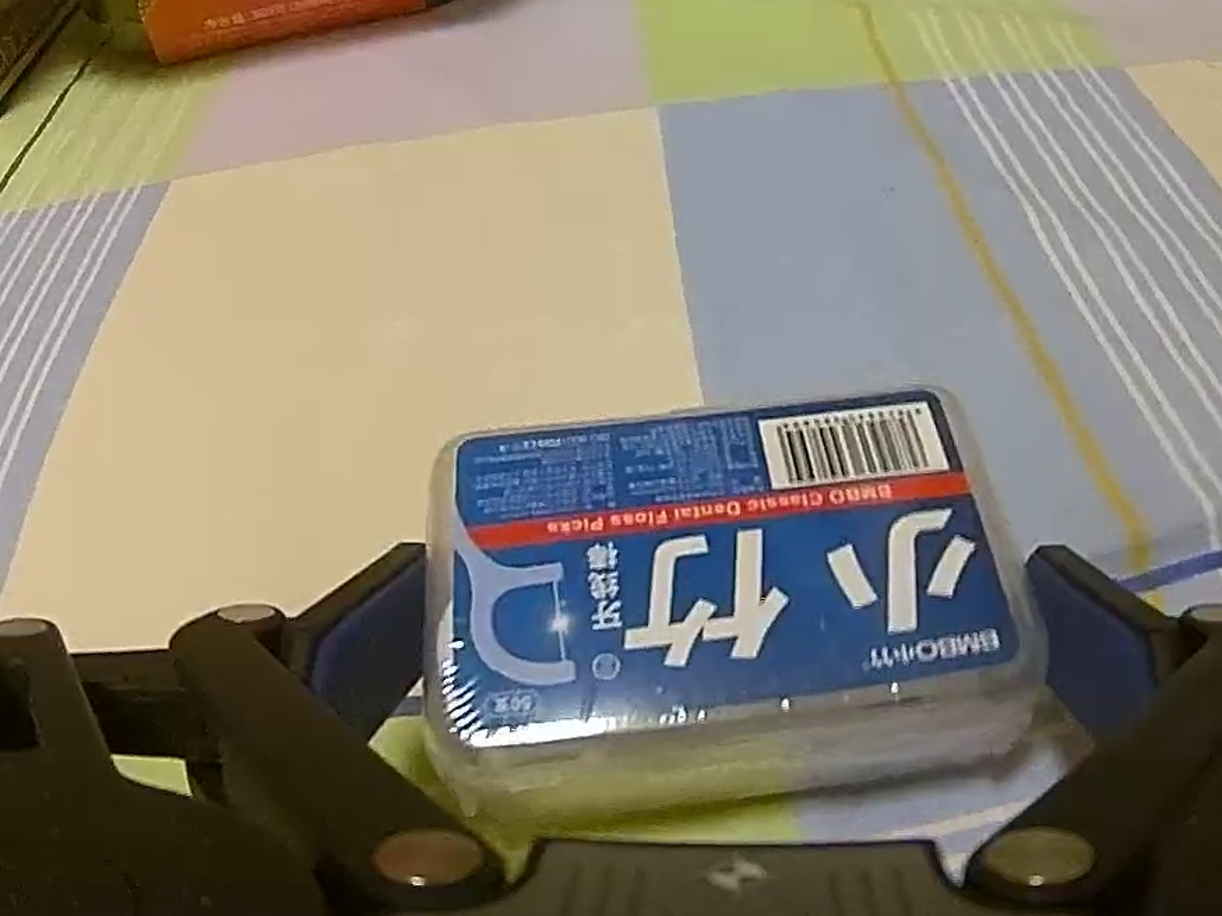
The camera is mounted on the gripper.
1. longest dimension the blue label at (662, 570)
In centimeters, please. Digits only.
7.0
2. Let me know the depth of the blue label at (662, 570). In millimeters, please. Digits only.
129
